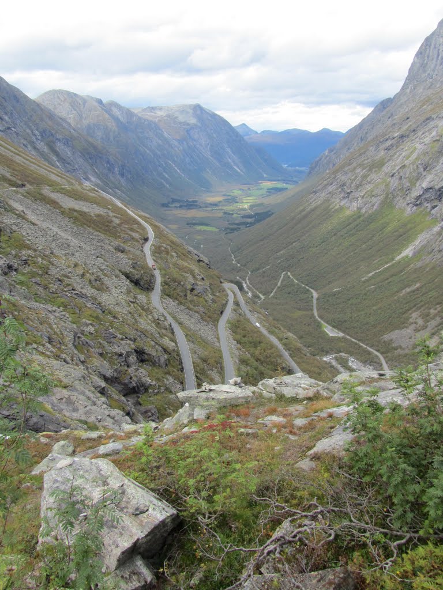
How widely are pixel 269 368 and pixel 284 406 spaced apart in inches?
1896

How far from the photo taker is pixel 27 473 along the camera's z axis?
45.4ft

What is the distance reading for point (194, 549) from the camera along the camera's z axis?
8.25m

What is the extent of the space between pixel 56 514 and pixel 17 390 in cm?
268

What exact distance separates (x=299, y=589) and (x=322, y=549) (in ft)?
3.42

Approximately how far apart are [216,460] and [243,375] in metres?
50.8

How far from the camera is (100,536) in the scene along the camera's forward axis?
740 centimetres

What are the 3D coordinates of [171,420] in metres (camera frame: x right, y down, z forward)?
(-3.07, 7.75, 21.95)

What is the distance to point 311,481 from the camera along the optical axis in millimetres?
9438

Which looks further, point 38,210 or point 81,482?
point 38,210

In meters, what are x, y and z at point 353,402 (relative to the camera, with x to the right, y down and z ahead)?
(3.64, 2.97, 9.86)

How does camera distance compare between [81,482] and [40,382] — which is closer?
[40,382]

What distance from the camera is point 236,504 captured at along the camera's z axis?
9031 mm

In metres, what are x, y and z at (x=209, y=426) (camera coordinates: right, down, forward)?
(-0.57, 6.31, 17.19)

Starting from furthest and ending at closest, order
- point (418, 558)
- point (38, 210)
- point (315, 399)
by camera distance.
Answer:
point (38, 210), point (315, 399), point (418, 558)

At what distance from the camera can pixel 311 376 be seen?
75.0m

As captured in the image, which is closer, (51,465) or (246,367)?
(51,465)

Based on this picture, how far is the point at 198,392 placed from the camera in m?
25.2

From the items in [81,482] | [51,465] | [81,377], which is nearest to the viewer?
[81,482]

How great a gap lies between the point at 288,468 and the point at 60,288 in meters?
44.7

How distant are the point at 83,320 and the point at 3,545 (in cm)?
3759

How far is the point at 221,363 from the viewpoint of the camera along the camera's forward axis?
61.7 metres

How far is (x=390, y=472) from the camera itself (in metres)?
7.91
